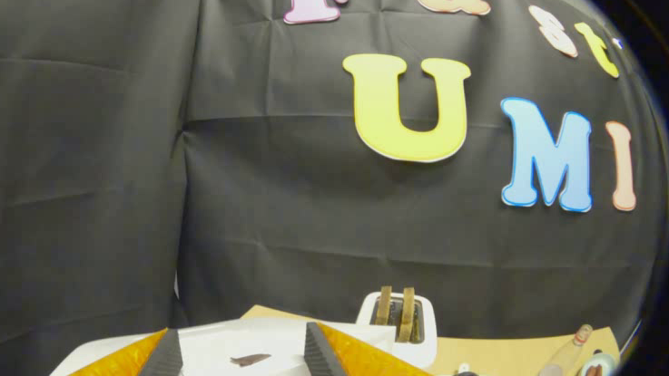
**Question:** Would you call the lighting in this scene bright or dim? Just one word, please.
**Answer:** Bright

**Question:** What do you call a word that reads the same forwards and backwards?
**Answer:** A palindrome

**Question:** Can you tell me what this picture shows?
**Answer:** A gripper's orange-and-black fingers reach over a white surface toward a small white toaster with brown slices in it, in front of a black cloth backdrop decorated with colourful letters.

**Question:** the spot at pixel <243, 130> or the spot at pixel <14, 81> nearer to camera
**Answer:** That's the spot at pixel <14, 81>.

